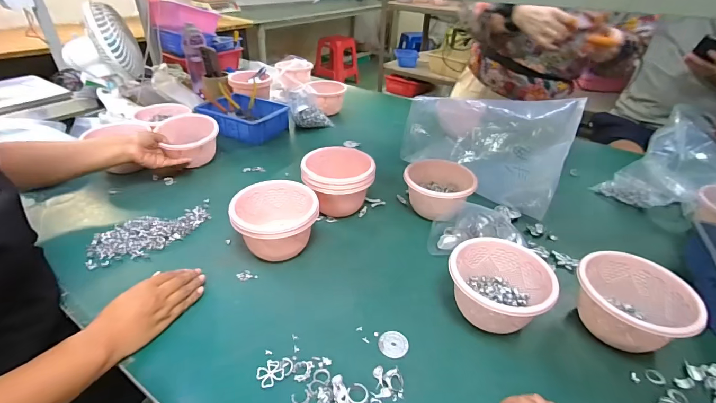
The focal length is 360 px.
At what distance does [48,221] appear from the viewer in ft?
2.368

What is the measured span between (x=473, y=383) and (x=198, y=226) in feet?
1.861

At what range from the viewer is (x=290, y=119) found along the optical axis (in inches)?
44.41

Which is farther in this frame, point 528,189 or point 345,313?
point 528,189

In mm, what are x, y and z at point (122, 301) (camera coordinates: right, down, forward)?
(-318, 135, 481)

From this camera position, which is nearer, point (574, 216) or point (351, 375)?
point (351, 375)

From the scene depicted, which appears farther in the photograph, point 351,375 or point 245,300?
point 245,300

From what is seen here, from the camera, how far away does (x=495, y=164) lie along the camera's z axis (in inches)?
34.20

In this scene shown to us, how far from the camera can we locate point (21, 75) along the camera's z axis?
114.3cm

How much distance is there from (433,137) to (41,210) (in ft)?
2.958

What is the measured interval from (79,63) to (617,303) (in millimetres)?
1413

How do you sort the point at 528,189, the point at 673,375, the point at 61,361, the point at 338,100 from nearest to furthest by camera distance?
the point at 61,361
the point at 673,375
the point at 528,189
the point at 338,100

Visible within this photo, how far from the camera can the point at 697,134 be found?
0.731 meters

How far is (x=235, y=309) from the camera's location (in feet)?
1.832

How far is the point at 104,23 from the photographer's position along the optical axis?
94.6 cm

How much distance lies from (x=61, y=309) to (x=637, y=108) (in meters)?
1.885

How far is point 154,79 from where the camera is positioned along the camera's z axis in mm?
1165

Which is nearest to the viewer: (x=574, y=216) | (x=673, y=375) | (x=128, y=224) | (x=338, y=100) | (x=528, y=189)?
(x=673, y=375)

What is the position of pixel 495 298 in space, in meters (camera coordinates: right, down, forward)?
(0.219, 0.154, 0.567)

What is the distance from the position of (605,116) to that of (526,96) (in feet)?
2.337

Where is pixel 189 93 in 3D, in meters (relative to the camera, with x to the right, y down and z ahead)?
(-0.598, -0.384, 1.263)

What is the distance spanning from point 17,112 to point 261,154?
66.2cm

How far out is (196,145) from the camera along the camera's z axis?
87.5 cm
